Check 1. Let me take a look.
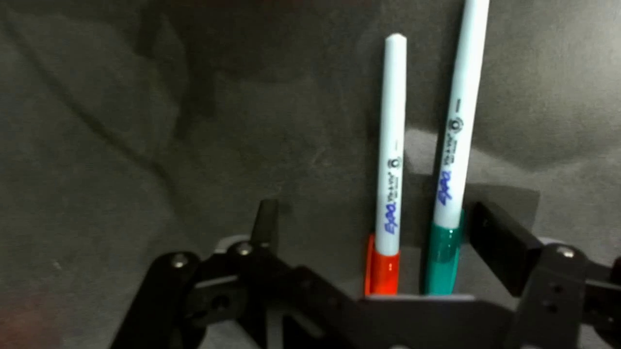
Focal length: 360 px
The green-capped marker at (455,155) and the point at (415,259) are 56 millimetres apart.
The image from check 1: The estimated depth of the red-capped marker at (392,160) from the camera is 148 millimetres.
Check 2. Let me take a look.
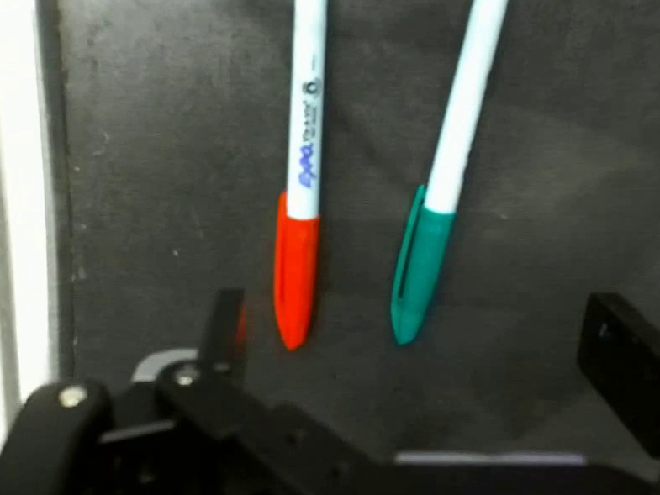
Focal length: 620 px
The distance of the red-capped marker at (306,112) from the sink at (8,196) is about 112 millimetres.
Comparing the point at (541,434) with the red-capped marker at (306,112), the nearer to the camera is the red-capped marker at (306,112).
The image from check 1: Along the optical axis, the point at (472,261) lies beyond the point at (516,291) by 39 millimetres.
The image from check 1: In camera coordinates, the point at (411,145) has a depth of 155 millimetres.
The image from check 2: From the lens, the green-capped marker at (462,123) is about 192 millimetres away.
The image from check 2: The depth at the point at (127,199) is 216 millimetres.
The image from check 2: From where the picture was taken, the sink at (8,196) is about 215 millimetres away.
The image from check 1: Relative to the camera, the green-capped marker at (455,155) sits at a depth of 144 millimetres.
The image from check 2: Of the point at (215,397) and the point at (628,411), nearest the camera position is the point at (215,397).
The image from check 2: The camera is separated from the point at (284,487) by 83 millimetres.
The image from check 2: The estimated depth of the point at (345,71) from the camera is 197 millimetres.
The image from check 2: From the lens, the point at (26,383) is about 246 millimetres away.
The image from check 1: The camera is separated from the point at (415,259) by 172 millimetres.
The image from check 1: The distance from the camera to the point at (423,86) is 147 millimetres.
